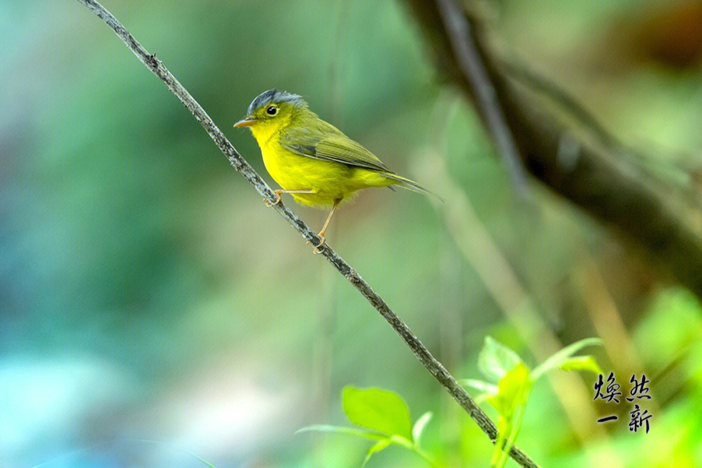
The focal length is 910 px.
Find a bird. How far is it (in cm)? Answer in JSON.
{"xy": [314, 155], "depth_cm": 41.8}
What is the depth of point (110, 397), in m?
0.529
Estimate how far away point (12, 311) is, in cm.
52.0
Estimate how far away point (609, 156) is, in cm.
51.3
